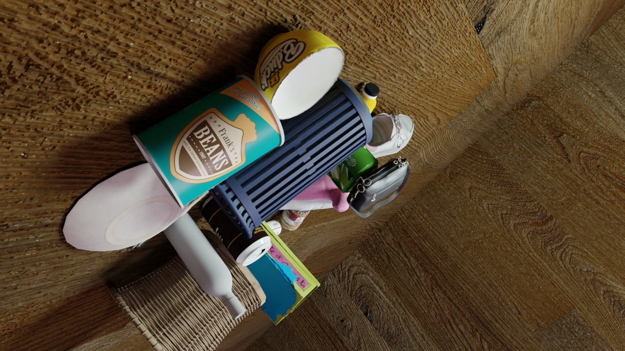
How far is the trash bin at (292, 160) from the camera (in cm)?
66.6
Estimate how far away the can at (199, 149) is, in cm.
53.3
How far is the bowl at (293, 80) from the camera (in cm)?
55.7
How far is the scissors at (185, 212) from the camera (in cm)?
71.7
